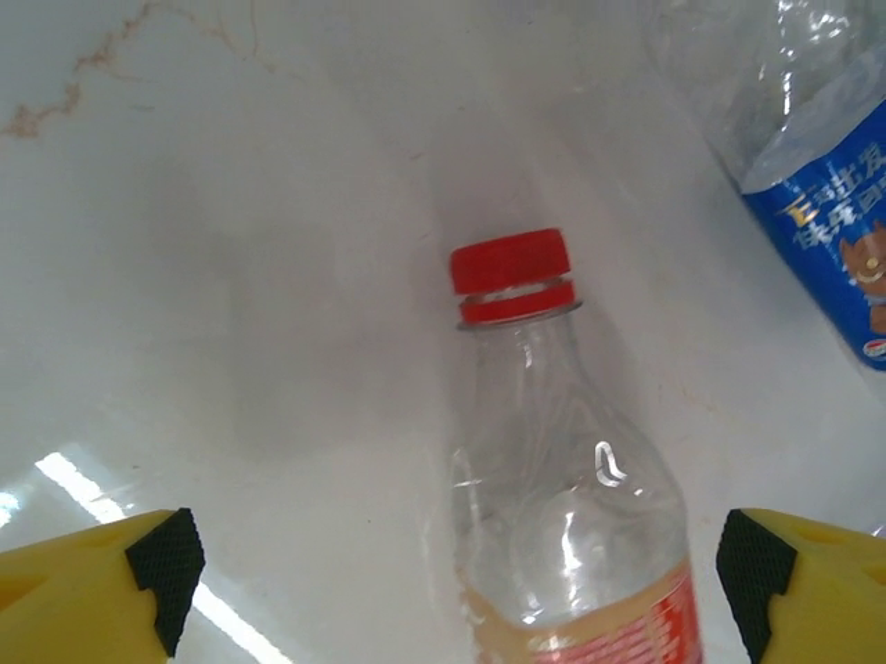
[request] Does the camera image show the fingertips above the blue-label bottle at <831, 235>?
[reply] No.
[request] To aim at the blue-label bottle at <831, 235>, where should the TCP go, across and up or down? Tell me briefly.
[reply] Approximately 10.8 centimetres right and 3.0 centimetres up.
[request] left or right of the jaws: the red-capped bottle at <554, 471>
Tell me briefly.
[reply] Going by the photo, right.
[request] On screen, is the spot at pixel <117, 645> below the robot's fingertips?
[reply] Yes.
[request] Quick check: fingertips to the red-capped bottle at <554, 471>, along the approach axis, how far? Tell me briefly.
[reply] The red-capped bottle at <554, 471>: 3.6 centimetres.
